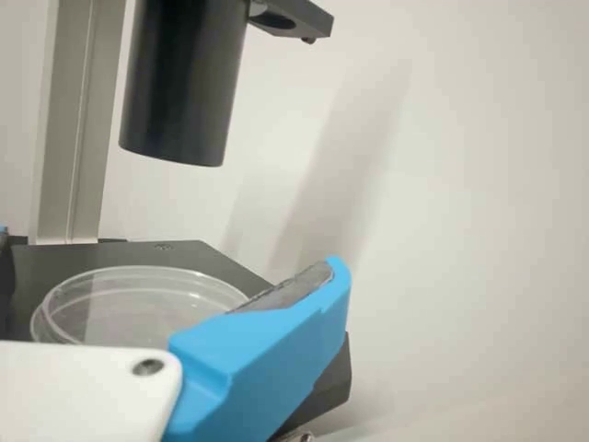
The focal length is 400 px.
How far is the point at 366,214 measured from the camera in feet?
1.152

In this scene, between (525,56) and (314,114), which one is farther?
(314,114)

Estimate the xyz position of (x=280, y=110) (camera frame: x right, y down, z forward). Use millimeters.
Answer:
(-15, -111, 408)

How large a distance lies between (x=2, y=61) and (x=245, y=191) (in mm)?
630

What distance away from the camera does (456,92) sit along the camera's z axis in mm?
298

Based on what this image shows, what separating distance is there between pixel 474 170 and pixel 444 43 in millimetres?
97

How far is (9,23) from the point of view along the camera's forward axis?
0.730 metres

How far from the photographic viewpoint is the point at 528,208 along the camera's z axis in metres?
0.281

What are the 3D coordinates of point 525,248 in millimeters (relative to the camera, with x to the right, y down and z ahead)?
(162, 20, 285)

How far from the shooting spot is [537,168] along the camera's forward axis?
0.277m

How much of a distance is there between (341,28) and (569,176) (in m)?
0.212

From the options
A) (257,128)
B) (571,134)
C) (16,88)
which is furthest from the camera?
(16,88)

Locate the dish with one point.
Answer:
(130, 305)

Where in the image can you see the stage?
(199, 256)

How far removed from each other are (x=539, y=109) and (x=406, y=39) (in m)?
0.110

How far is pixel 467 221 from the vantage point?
0.301 metres

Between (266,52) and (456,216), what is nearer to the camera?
(456,216)

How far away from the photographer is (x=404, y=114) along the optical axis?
0.320 m

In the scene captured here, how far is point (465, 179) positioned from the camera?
0.299 m
